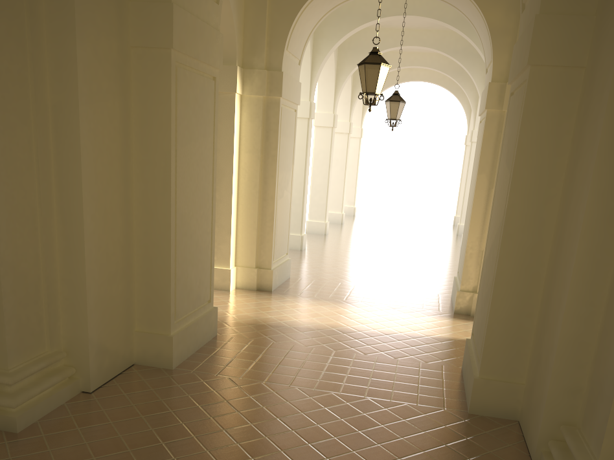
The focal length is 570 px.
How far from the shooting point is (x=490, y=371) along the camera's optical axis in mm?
5965

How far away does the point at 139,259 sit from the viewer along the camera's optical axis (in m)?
6.69

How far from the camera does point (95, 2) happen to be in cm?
574

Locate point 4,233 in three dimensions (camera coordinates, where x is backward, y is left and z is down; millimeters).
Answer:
(-5092, 2662, 42)

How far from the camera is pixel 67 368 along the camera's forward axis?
579cm

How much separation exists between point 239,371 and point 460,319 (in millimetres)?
4800

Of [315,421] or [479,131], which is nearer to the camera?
[315,421]

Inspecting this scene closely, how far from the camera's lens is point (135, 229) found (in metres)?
6.65

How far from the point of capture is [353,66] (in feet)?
63.3

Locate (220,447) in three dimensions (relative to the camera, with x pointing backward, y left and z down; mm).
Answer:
(-4928, 790, 1964)

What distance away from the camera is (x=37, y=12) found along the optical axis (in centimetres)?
541

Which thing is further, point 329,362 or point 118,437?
point 329,362

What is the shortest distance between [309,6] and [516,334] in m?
7.23

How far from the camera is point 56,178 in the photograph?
567 centimetres

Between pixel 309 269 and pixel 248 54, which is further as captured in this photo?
pixel 309 269

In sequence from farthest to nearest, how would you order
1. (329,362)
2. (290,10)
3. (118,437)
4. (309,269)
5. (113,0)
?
(309,269), (290,10), (329,362), (113,0), (118,437)

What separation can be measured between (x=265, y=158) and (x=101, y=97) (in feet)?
16.9

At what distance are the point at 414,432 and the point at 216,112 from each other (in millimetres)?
4735

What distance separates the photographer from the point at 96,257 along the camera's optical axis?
5913 millimetres

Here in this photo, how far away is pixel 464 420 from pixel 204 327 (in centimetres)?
366

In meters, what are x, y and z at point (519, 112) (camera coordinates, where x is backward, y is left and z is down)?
(-5.87, -2.12, -1.15)

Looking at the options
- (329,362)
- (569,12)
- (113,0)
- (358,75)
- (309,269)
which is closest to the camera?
(569,12)

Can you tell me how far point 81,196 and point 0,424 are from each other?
2.26 m
